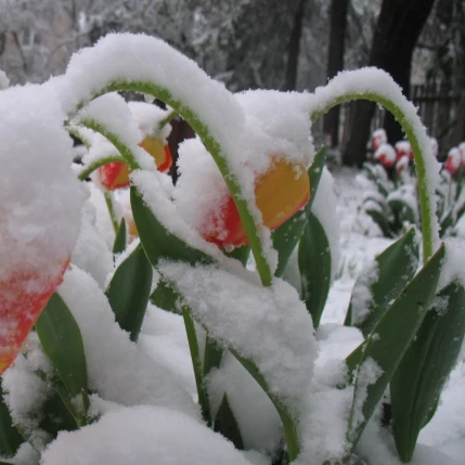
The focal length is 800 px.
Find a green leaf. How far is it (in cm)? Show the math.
Pixel: (389, 343)
Edge pixels: (346, 436), (443, 245)
Apparent size = √((443 - 346)² + (436 - 245)²) = 214 px
Actual size ≈ 8.3 cm
Distance from the camera = focal length × actual size / apparent size = 800 × 8.3 / 214 = 31.0 cm
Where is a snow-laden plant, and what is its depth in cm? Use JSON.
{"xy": [403, 186], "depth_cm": 155.8}
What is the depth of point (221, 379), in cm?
35.4
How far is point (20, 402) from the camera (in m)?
0.34
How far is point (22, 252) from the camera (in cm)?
21.7
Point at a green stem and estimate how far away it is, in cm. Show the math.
Pixel: (214, 153)
Edge pixels: (142, 81), (272, 281)
Apparent size = √((272 - 142)² + (281 - 81)²) = 239 px
Actual size ≈ 8.2 cm
Distance from the camera = focal length × actual size / apparent size = 800 × 8.2 / 239 = 27.4 cm
